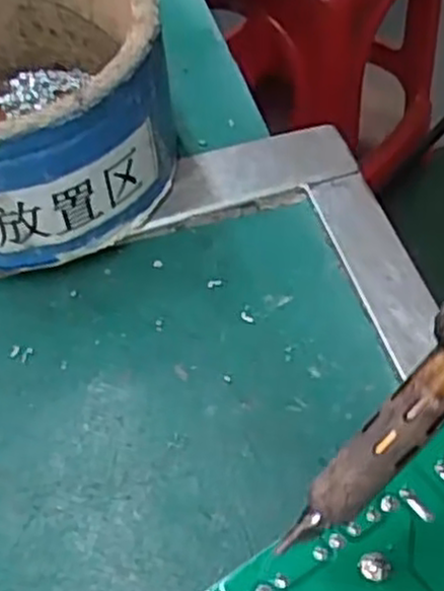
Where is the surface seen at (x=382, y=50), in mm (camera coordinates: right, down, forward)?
(282, -421, 1437)

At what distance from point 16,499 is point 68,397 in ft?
0.134

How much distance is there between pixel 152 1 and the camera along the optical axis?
0.951ft

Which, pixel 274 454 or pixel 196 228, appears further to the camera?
pixel 196 228

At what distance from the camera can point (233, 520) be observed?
24.1cm

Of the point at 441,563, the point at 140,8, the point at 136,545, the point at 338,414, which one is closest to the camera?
the point at 441,563

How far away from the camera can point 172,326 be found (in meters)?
0.289

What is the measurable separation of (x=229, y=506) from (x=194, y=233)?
116 millimetres

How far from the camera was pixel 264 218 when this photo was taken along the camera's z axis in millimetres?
318

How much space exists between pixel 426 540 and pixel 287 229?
15.9 centimetres

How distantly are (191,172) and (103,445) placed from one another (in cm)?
12.5

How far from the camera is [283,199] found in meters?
0.321

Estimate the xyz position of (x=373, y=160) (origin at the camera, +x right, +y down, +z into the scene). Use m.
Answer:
(0.243, -0.210, 1.282)

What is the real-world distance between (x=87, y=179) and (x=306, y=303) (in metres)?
0.091

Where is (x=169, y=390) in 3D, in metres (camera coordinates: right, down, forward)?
(-0.019, 0.034, 0.272)

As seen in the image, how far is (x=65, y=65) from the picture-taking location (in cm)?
36.6

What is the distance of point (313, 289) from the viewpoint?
29.6 cm

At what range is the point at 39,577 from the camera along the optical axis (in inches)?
9.17

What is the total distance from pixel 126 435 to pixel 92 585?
53 mm

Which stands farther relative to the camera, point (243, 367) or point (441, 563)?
point (243, 367)

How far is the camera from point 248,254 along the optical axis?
12.11 inches

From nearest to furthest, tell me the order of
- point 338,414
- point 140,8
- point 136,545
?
point 136,545, point 338,414, point 140,8

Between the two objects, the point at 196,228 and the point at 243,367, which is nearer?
the point at 243,367
